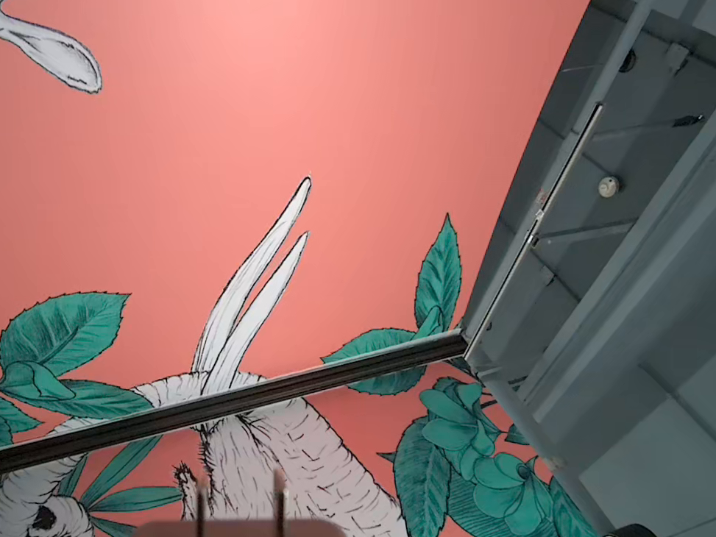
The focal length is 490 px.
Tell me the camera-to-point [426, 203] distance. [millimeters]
About 868 mm.
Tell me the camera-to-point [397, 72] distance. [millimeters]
About 680 mm.
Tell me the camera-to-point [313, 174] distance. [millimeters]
About 719 mm.
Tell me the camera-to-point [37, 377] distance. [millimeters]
About 693 mm.
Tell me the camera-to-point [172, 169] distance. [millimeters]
About 598 mm.
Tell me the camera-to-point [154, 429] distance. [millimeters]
About 865 mm.
